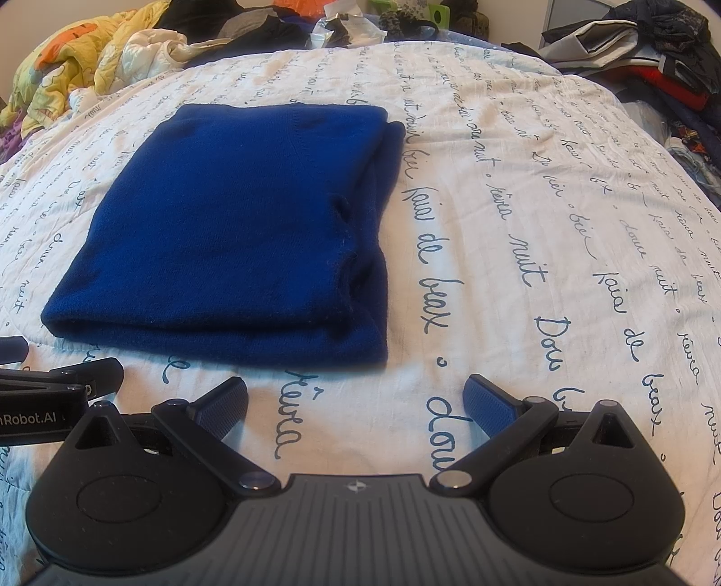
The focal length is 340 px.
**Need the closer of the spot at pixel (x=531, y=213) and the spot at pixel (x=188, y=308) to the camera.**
The spot at pixel (x=188, y=308), I think.

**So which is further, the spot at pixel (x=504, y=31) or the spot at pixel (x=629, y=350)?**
That's the spot at pixel (x=504, y=31).

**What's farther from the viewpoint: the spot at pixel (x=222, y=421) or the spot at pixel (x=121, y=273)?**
The spot at pixel (x=121, y=273) lies farther out.

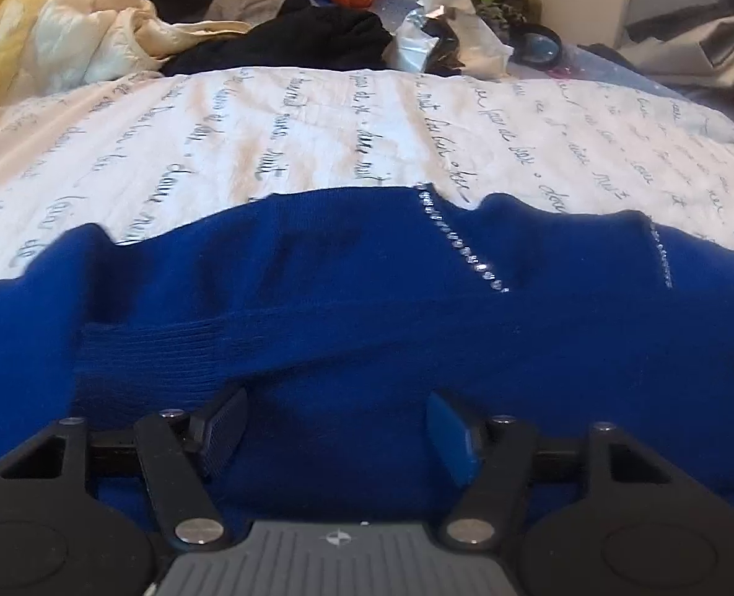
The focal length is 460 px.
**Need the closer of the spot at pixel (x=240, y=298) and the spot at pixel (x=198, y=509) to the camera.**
The spot at pixel (x=198, y=509), I think.

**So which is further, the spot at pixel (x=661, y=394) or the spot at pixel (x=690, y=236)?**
That's the spot at pixel (x=690, y=236).

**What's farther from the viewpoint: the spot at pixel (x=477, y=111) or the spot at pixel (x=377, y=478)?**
The spot at pixel (x=477, y=111) lies farther out.

